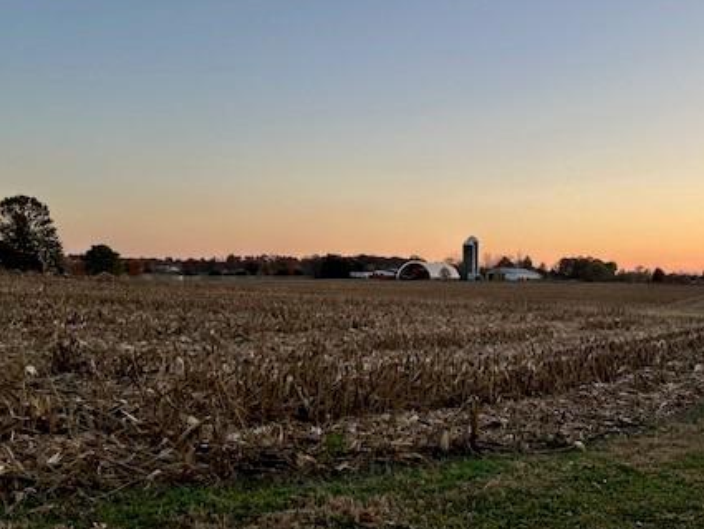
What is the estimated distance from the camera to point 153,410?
31.5 feet

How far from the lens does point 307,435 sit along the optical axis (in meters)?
9.46

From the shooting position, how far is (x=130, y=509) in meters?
6.81

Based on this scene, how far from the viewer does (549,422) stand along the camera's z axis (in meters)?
11.1

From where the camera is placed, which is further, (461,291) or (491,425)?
(461,291)

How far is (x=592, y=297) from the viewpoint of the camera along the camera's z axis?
6903 centimetres

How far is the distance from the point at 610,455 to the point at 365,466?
3341 millimetres

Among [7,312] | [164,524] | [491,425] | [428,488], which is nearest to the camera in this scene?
[164,524]

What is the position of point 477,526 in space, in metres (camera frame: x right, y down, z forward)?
(1.13, 2.37, 6.52)

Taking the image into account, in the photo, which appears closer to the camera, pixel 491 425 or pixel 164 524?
pixel 164 524

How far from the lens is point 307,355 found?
13.9 metres

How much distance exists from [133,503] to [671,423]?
8.60 meters

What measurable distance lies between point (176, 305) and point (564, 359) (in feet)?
57.1

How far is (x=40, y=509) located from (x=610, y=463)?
20.9 feet

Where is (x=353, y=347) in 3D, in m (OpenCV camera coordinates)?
(0.05, 2.06, 18.35)

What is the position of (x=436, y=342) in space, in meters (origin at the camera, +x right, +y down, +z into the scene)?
(2.42, 2.24, 21.04)

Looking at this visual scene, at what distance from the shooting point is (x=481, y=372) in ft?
45.6

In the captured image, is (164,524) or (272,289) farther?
(272,289)

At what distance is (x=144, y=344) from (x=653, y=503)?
1158cm

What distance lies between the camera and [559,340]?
2287 centimetres

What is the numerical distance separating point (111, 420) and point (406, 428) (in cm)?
381

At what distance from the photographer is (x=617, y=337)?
24924 millimetres

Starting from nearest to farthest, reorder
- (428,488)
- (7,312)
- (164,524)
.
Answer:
(164,524)
(428,488)
(7,312)
